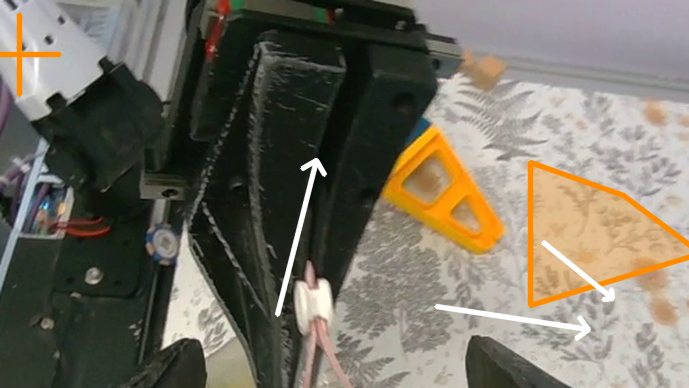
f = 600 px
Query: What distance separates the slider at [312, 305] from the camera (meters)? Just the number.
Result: 0.177
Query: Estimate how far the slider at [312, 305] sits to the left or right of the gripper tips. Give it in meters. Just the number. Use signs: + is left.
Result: 0.007
